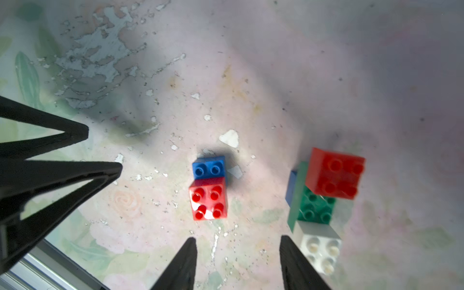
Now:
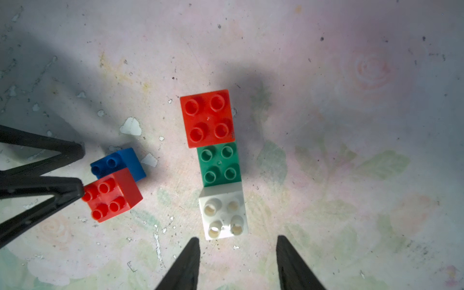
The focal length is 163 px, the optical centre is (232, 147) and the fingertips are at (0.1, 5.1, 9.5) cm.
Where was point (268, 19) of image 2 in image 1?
[384, 88]
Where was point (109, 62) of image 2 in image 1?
[232, 76]
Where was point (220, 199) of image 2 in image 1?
[320, 240]
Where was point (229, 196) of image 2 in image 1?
[328, 240]
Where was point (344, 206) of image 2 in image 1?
[385, 261]
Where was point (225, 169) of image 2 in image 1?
[322, 212]
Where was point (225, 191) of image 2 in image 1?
[325, 234]
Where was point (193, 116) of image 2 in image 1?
[334, 172]
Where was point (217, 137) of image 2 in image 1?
[345, 195]
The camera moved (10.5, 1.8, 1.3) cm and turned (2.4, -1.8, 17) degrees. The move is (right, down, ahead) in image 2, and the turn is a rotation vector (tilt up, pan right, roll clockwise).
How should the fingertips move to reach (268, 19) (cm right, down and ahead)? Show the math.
In image 1: (384, 88)
Lens distortion: small
Corrected for the turn = (384, 88) rotated by (-2.4, 1.8, -17) degrees = (367, 51)
Disparity in x = 367 - 268 = 99 px
Pixels from centre = 367 - 232 = 135 px
Depth = (focal length × move right - pixels from centre × move ahead) / disparity = (163 × 10.5 - 135 × 1.3) / 99 = (1711.5 - 175.5) / 99 = 1536 / 99 = 15.5 cm
Right of the camera ≈ 3.4 cm
Down from the camera ≈ -11.4 cm
Offset = (right, down, depth) - fingertips = (3.4, -11.4, 15.5) - (0.1, 5.1, 9.5) = (3.3, -16.5, 6.0) cm
Between the fingers? no
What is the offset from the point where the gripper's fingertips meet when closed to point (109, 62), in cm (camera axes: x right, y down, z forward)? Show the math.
In image 1: (232, 76)
Lens distortion: small
Corrected for the turn = (232, 76) rotated by (-2.4, 1.8, -17) degrees = (218, 86)
Disparity in x = 218 - 109 = 109 px
Pixels from centre = 218 - 232 = -14 px
Depth = (focal length × move right - pixels from centre × move ahead) / disparity = (163 × 10.5 - (-14) × 1.3) / 109 = (1711.5 - (-18.2)) / 109 = 1729.7 / 109 = 15.9 cm
Right of the camera ≈ -12.1 cm
Down from the camera ≈ -7.8 cm
Offset = (right, down, depth) - fingertips = (-12.1, -7.8, 15.9) - (0.1, 5.1, 9.5) = (-12.2, -12.9, 6.4) cm
Between the fingers? no
